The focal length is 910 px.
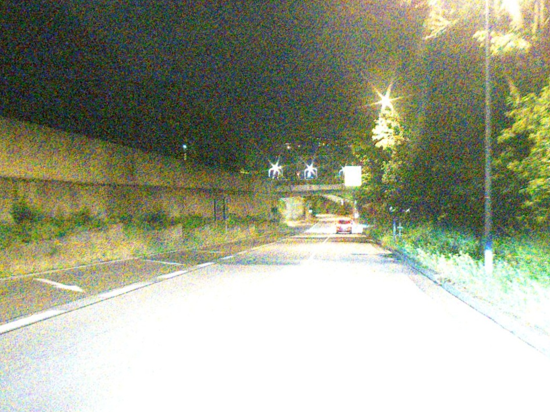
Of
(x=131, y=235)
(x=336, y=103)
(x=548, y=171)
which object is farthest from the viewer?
(x=336, y=103)

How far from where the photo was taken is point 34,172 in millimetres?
35256

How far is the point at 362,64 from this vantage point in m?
68.0

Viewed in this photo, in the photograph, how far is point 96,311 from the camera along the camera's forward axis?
1563 cm

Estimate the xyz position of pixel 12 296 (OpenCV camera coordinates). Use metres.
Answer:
(-5.14, 1.71, 18.58)

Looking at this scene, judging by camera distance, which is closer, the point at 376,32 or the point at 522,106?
the point at 522,106

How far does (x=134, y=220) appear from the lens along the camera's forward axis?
46192mm

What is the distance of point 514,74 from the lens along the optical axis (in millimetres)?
25246

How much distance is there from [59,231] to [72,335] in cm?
2050

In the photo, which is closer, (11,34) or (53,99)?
(11,34)

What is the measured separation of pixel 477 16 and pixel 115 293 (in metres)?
11.2

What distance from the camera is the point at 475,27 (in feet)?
82.9

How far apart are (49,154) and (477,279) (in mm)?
23141

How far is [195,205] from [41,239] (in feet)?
140

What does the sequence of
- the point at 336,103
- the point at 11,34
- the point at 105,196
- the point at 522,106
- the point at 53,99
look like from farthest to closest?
the point at 53,99, the point at 336,103, the point at 11,34, the point at 105,196, the point at 522,106

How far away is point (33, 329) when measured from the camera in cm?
1316

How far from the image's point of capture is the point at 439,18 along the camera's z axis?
2480 cm

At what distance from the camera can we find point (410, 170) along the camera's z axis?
43.5 m

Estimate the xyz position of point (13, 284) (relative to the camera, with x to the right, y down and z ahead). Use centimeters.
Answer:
(-613, 176, 2216)

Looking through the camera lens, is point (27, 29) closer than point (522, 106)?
No

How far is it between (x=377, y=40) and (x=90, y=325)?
5362 centimetres

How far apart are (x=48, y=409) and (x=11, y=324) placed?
6366 millimetres

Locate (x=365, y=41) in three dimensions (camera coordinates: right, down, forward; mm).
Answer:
(6723, -11674, 67640)
